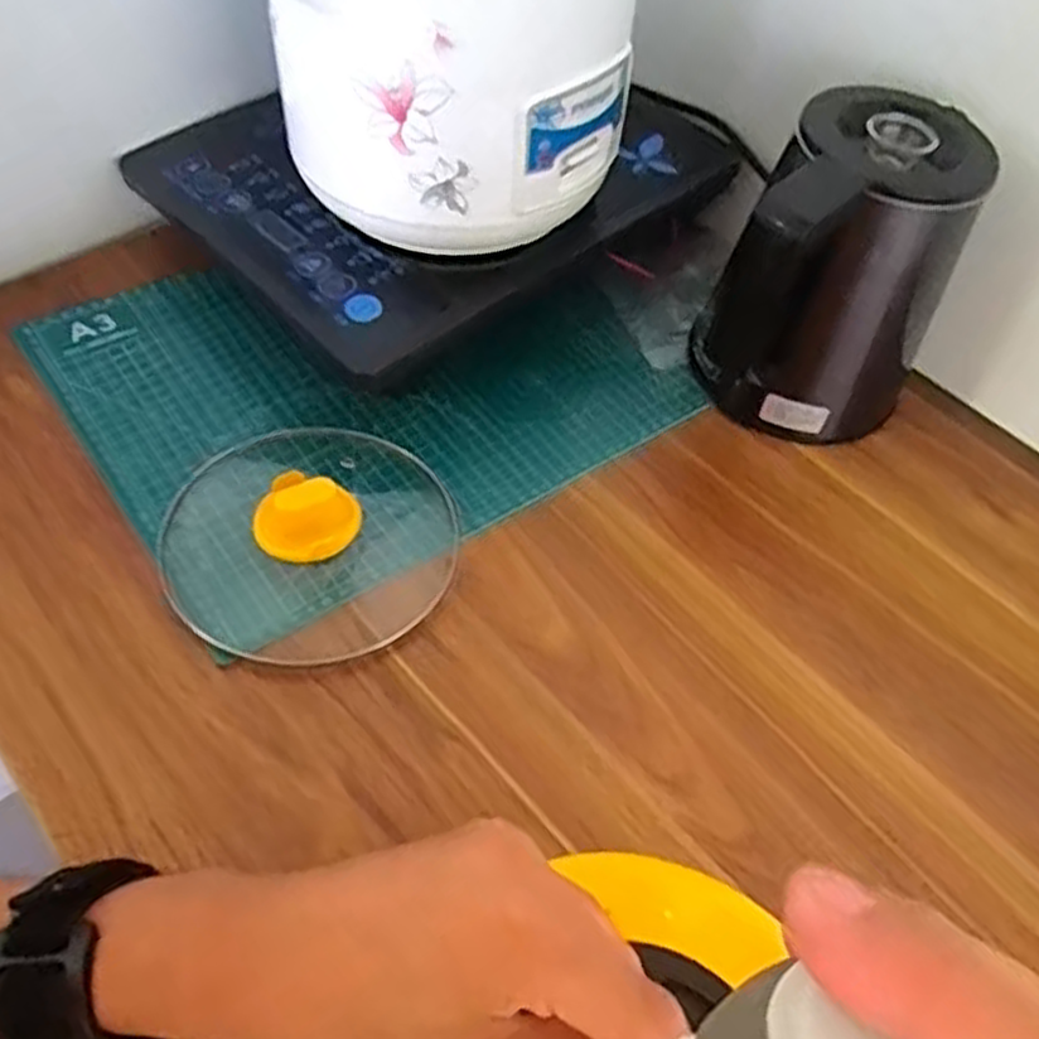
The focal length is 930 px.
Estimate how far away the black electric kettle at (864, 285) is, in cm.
55.7
